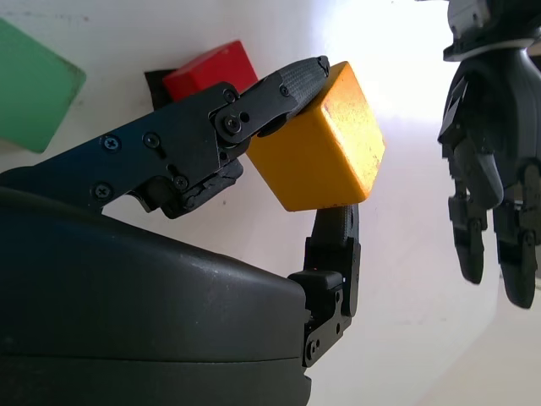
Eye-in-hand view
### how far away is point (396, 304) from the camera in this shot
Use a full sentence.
In this image, the depth of point (396, 304) is roughly 48.8cm.

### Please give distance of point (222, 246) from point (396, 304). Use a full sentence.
As the crow flies, point (222, 246) to point (396, 304) is 31.9cm.

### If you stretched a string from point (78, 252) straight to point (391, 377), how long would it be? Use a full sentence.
Point (391, 377) lies at a distance from point (78, 252) of about 58.2cm.

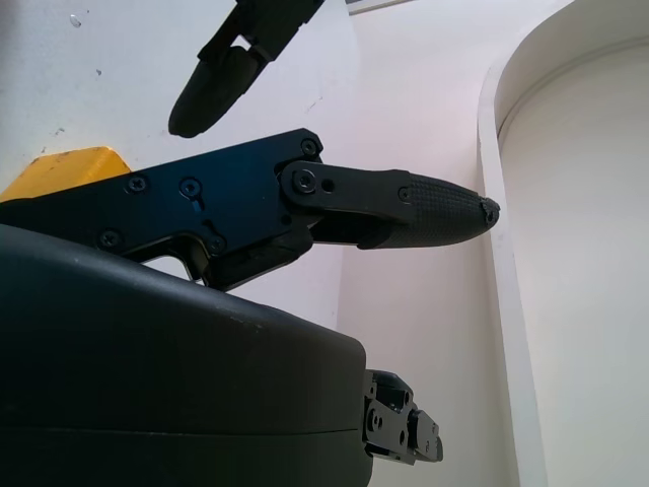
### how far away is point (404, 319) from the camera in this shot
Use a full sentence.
In this image, the depth of point (404, 319) is roughly 61.8cm.

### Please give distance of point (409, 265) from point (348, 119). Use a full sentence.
As the crow flies, point (409, 265) to point (348, 119) is 32.5cm.

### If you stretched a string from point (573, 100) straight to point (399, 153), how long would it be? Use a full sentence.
Point (399, 153) lies at a distance from point (573, 100) of about 31.9cm.

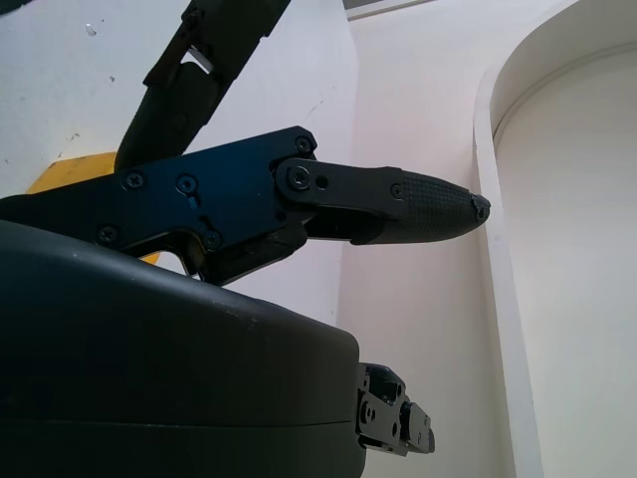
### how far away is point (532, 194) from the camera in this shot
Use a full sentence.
In this image, the depth of point (532, 194) is roughly 65.0cm.

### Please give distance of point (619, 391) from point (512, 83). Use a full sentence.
As the crow flies, point (619, 391) to point (512, 83) is 52.8cm.

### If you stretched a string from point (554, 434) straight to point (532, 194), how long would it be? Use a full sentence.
Point (532, 194) lies at a distance from point (554, 434) of about 36.3cm.

